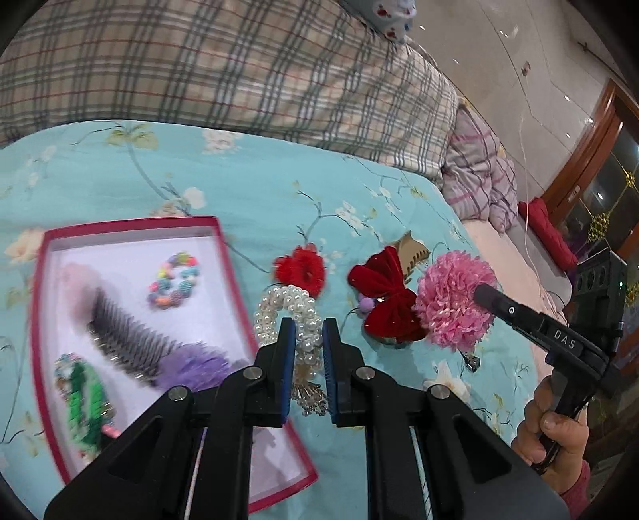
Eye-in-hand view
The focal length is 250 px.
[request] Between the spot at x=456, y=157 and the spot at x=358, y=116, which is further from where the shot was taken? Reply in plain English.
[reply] In terms of distance to the camera, between the spot at x=358, y=116 and the spot at x=456, y=157 the larger belongs to the spot at x=456, y=157.
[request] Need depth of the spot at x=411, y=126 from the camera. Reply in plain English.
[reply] The spot at x=411, y=126 lies at roughly 0.535m from the camera.
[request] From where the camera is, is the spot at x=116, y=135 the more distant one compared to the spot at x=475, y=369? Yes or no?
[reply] No.
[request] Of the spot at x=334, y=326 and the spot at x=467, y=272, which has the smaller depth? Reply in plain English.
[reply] Looking at the spot at x=334, y=326 and the spot at x=467, y=272, what sits nearer the lens is the spot at x=334, y=326.
